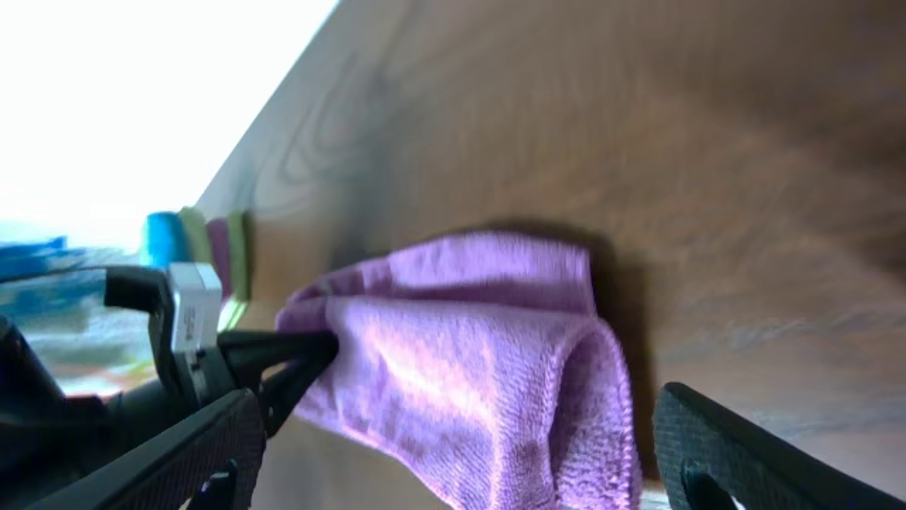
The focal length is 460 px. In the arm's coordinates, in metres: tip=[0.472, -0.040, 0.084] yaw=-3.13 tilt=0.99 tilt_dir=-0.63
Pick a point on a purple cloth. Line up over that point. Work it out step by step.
Purple cloth: at (473, 383)
Going straight down, the gripper lands at: (661, 376)
Gap right in the image ~ -0.059 m
Gap up in the image ~ -0.006 m
Image right, in the arm's axes = (cos(yaw), sin(yaw)) = (cos(-3.13), sin(-3.13)) = (-1.000, -0.012)
Image up, in the arm's axes = (-sin(yaw), cos(yaw)) = (0.012, -1.000)
Move = gap right * image right + gap up * image up = -0.059 * (-1.000, -0.012) + (-0.006) * (0.012, -1.000) = (0.059, 0.007) m
Goal = tip + move = (0.472, -0.040) + (0.059, 0.007) = (0.531, -0.033) m
Length of the move = sqrt(0.059**2 + 0.007**2) = 0.059 m
Lined up already (within 0.02 m)? 0.059 >= 0.02, so no
